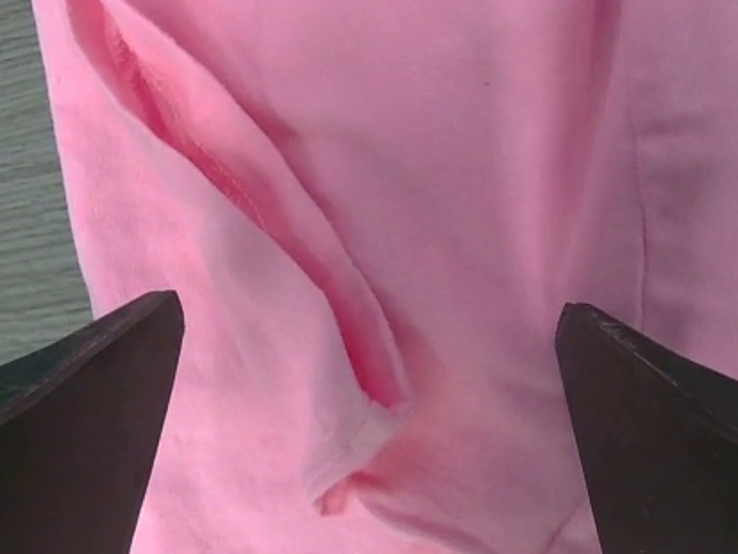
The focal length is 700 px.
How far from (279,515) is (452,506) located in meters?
0.05

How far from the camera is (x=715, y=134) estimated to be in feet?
0.47

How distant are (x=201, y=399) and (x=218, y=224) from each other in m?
0.05

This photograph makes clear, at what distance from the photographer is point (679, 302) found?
15.0 cm

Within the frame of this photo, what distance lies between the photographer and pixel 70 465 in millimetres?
101

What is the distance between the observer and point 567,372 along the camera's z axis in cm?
14.4

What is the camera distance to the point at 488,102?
0.16 m

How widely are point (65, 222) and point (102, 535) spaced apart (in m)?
0.12

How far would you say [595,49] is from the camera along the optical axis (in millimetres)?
151

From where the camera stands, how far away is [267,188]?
0.17 metres

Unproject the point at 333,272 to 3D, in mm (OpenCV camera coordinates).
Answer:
(-8, -1, 168)

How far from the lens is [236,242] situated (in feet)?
0.57

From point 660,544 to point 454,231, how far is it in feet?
0.28

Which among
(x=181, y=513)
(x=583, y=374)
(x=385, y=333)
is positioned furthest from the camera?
(x=181, y=513)

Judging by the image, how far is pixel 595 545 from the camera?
0.16 metres

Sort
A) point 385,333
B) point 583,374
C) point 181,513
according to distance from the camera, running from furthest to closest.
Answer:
point 181,513, point 385,333, point 583,374

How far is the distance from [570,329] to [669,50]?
0.06 m

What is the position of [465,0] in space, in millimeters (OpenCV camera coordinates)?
(23, -64, 159)

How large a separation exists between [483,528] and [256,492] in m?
0.06

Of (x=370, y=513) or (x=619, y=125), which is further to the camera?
(x=370, y=513)

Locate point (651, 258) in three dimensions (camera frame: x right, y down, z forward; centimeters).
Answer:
(6.1, -0.4, 15.0)

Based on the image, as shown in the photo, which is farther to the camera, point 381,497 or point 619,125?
point 381,497

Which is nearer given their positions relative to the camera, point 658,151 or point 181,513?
point 658,151
